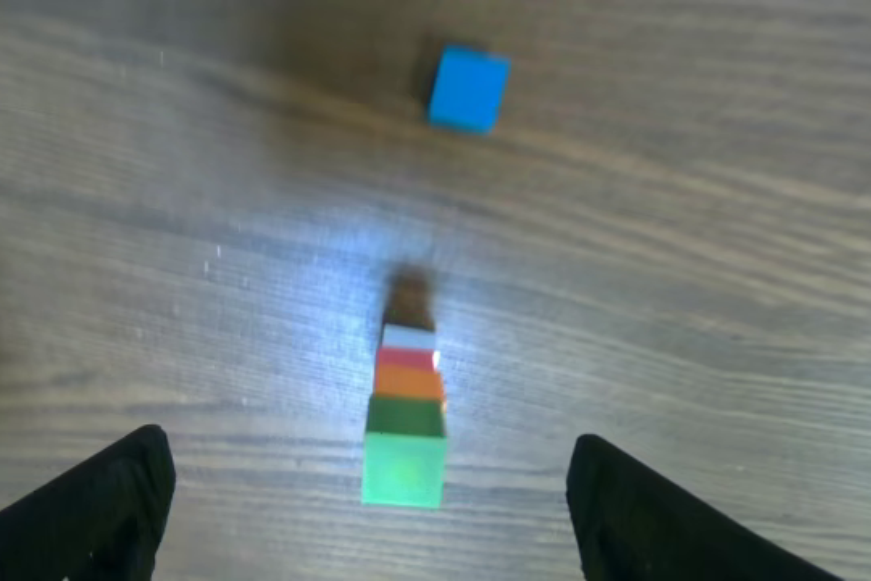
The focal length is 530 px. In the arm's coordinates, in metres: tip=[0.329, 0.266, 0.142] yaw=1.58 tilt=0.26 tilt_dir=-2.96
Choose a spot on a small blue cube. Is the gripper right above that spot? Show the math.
Small blue cube: pixel (471, 71)
Spot straight below the gripper: (387, 281)
Offset right in the picture ≈ 0.031 m
Offset up in the picture ≈ 0.091 m
Picture right, in the arm's axes = (cos(yaw), sin(yaw)) = (cos(1.58), sin(1.58)) = (-0.009, 1.000)
Picture up, in the arm's axes = (-sin(yaw), cos(yaw)) = (-1.000, -0.009)
Move = offset right × picture right + offset up × picture up = 0.031 × (-0.009, 1.000) + 0.091 × (-1.000, -0.009) = (-0.091, 0.030) m
Goal = tip + move = (0.329, 0.266) + (-0.091, 0.030) = (0.238, 0.296) m
Distance to move = √((-0.091)² + 0.030²) = 0.096 m
Lined up (within 0.02 m)? 0.096 ≥ 0.02, so no
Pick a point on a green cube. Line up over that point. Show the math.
Green cube: pixel (407, 444)
Spot straight below the gripper: (387, 281)
Offset right in the picture ≈ 0.009 m
Offset up in the picture ≈ -0.028 m
Picture right, in the arm's axes = (cos(yaw), sin(yaw)) = (cos(1.58), sin(1.58)) = (-0.009, 1.000)
Picture up, in the arm's axes = (-sin(yaw), cos(yaw)) = (-1.000, -0.009)
Move = offset right × picture right + offset up × picture up = 0.009 × (-0.009, 1.000) + (-0.028) × (-1.000, -0.009) = (0.028, 0.009) m
Goal = tip + move = (0.329, 0.266) + (0.028, 0.009) = (0.357, 0.275) m
Distance to move = √(0.028² + 0.009²) = 0.029 m
Lined up before the move (within 0.02 m)? 0.029 ≥ 0.02, so no
